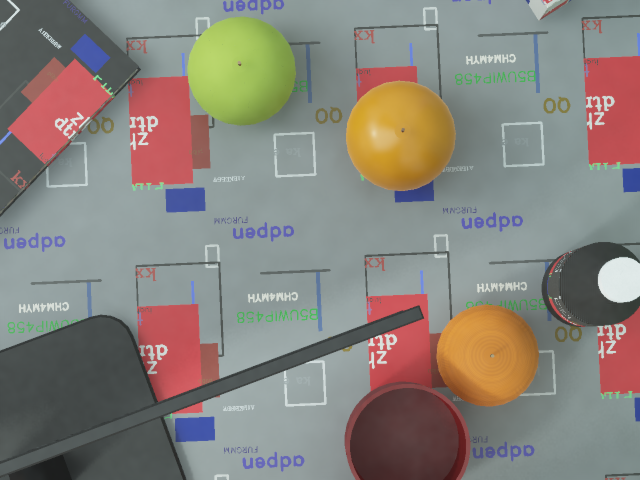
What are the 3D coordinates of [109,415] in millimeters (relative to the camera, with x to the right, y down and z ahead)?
(-163, 136, 1577)

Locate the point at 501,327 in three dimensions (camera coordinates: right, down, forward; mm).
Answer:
(136, 66, 1524)

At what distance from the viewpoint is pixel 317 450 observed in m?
1.58

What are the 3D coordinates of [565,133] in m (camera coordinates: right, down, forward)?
(0.193, -0.084, 1.598)

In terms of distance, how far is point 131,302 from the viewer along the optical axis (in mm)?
1591

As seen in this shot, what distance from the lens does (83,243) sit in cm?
159.3

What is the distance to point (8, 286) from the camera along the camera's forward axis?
5.223 feet

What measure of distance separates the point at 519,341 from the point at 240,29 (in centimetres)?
31.5

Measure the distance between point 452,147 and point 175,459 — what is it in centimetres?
32.2

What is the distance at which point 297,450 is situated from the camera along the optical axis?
1.58m

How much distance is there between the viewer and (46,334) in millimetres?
1581

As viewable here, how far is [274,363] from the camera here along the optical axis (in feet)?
3.65

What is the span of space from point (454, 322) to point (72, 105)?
34.0 centimetres

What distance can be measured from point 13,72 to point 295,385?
1.075ft

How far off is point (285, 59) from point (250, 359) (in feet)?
0.78

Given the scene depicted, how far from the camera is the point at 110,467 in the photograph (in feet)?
5.17

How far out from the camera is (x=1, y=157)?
1577 millimetres
